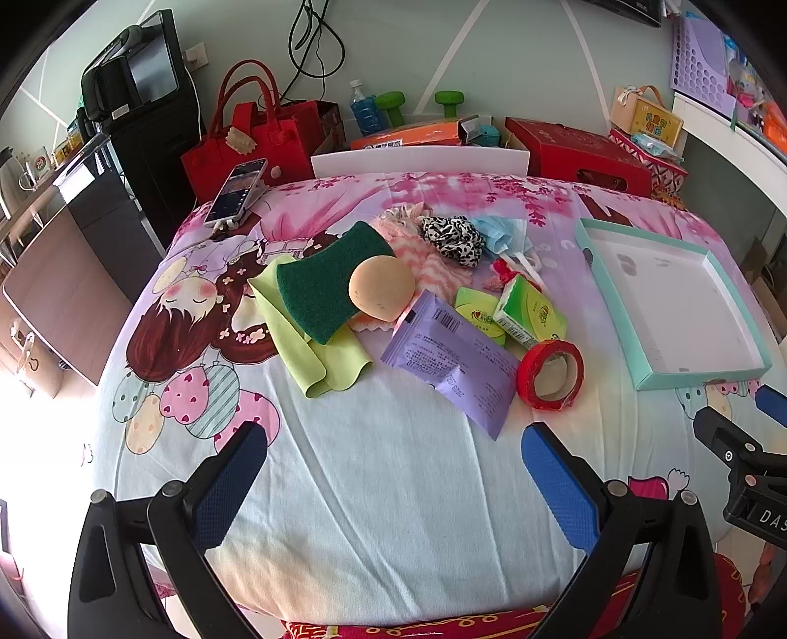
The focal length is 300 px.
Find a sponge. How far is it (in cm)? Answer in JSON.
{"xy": [313, 285], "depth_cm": 23.4}
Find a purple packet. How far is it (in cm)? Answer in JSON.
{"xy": [436, 344], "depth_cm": 19.7}
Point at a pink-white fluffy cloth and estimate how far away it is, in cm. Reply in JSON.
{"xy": [441, 275], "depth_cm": 26.1}
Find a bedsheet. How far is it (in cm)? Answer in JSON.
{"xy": [383, 511], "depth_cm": 17.9}
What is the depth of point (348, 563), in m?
0.157
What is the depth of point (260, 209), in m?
0.440
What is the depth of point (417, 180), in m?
0.442
